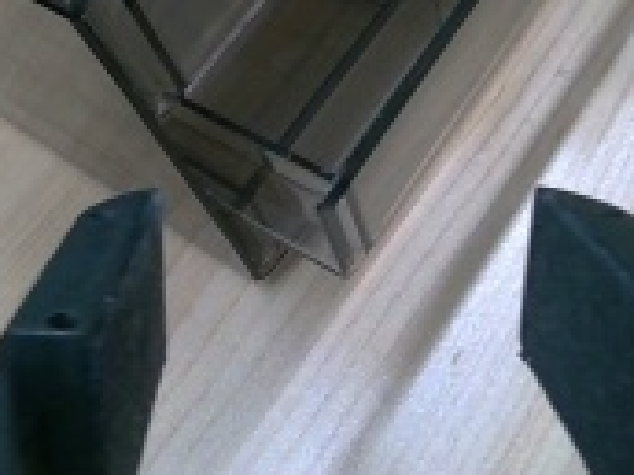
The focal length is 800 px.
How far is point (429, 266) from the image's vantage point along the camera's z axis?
192mm

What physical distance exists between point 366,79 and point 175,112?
0.065 m

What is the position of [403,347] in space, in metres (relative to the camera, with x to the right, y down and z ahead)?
(0.019, 0.025, 0.185)

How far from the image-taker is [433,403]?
179 millimetres

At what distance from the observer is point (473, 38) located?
0.151m

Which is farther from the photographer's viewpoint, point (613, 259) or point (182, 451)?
point (182, 451)

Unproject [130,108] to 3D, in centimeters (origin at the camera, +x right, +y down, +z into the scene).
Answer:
(-3.0, -2.1, 12.6)

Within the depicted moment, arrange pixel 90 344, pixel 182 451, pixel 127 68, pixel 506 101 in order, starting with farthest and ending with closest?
1. pixel 506 101
2. pixel 182 451
3. pixel 127 68
4. pixel 90 344

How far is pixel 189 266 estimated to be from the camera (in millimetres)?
201

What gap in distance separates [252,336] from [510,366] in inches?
2.33

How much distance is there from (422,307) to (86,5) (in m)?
0.110

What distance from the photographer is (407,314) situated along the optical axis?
0.188 meters

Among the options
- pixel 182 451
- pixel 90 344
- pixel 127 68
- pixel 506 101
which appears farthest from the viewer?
pixel 506 101

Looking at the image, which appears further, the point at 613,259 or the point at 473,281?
the point at 473,281

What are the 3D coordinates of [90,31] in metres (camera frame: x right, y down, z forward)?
(-0.032, -0.029, 0.109)

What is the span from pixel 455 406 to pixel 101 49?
0.110 metres

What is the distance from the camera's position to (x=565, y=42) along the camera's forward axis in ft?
0.690

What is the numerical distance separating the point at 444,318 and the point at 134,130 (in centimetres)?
8.7

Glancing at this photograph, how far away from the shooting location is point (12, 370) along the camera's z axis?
0.229ft

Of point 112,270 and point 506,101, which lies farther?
point 506,101

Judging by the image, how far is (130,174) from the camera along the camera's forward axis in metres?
0.176

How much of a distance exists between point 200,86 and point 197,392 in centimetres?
8.1

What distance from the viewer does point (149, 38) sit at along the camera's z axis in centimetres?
12.0
